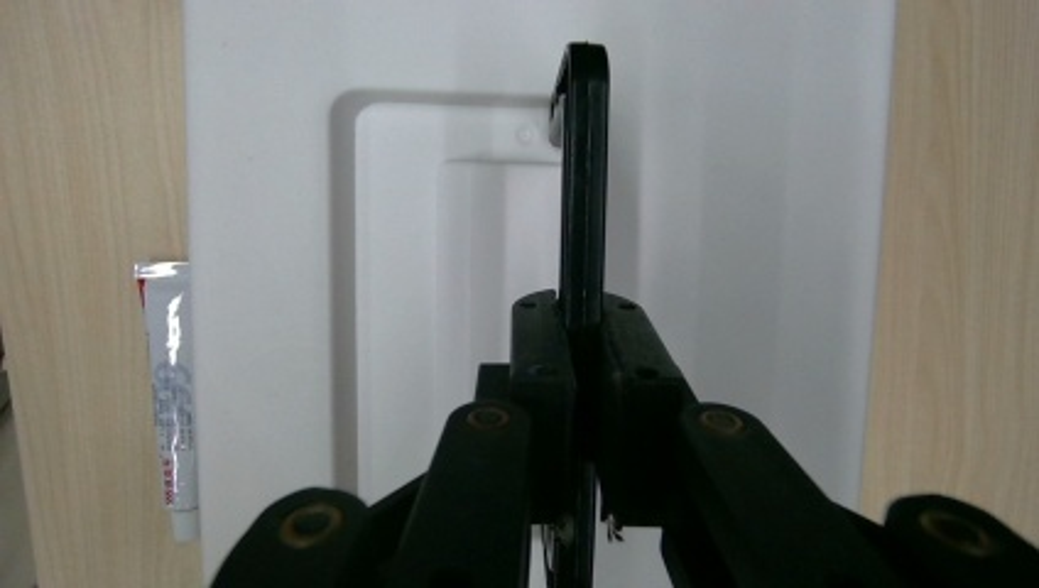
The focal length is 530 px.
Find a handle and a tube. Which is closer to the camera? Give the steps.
Handle: pixel (584, 172), depth ≈ 8.9 cm
Tube: pixel (170, 395), depth ≈ 24.7 cm
Comparison: 8.9 < 24.7
Answer: handle
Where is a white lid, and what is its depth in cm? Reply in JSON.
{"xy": [763, 221], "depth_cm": 15.8}
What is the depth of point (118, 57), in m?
0.245
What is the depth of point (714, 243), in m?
0.158
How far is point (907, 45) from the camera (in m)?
0.289
